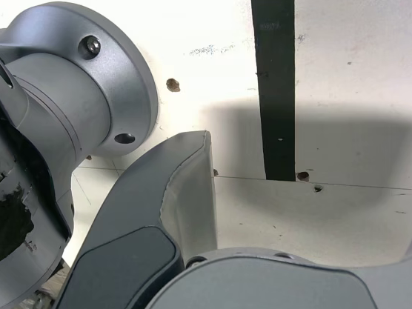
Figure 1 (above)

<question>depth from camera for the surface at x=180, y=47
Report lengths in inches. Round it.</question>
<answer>6 inches</answer>
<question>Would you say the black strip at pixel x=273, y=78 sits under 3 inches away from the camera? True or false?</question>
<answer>false</answer>
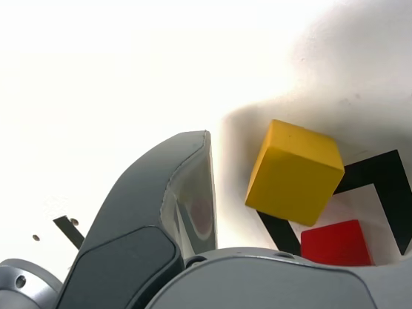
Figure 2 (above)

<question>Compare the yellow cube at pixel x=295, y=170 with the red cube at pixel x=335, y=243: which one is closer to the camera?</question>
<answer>the yellow cube</answer>
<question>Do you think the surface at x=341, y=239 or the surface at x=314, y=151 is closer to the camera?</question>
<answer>the surface at x=314, y=151</answer>
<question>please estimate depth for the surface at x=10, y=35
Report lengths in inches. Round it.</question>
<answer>8 inches</answer>
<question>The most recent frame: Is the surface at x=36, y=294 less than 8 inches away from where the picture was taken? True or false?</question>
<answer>false</answer>
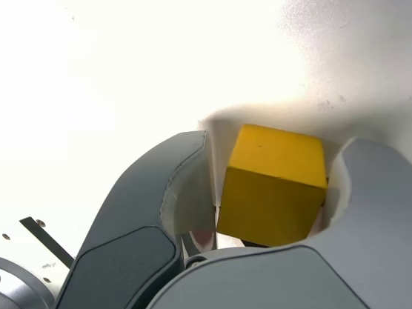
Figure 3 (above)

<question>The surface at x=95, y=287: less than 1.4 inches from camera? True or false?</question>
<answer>false</answer>
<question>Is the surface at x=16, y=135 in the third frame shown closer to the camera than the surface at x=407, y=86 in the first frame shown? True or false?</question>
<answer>false</answer>
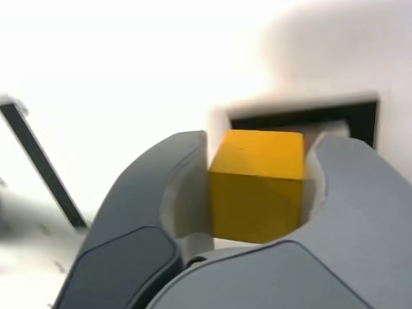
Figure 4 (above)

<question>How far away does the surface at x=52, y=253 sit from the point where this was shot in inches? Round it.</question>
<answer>13 inches</answer>
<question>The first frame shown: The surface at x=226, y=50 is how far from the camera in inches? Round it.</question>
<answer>6 inches</answer>
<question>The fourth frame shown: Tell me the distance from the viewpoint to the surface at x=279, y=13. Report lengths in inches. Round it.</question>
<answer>7 inches</answer>
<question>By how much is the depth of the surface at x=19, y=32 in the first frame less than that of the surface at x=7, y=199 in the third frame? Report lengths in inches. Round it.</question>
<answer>3 inches</answer>
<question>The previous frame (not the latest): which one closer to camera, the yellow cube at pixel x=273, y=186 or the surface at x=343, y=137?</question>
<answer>the yellow cube at pixel x=273, y=186</answer>
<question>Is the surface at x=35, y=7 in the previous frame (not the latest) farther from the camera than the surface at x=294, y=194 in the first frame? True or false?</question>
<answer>false</answer>
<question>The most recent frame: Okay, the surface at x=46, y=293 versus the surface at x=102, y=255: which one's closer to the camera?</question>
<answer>the surface at x=102, y=255</answer>
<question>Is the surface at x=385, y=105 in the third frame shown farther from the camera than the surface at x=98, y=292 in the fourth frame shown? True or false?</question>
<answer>true</answer>
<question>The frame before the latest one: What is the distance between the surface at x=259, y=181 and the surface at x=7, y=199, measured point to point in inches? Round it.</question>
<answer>9 inches</answer>
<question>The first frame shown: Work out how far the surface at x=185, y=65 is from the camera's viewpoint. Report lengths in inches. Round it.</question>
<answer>7 inches</answer>
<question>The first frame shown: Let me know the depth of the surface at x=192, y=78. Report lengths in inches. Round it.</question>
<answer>7 inches</answer>
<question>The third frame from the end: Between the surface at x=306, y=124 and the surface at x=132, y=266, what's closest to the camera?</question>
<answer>the surface at x=132, y=266</answer>
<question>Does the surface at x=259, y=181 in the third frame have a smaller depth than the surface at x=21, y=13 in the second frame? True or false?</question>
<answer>true</answer>
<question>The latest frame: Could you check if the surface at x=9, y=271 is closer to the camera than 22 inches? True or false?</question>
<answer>true</answer>
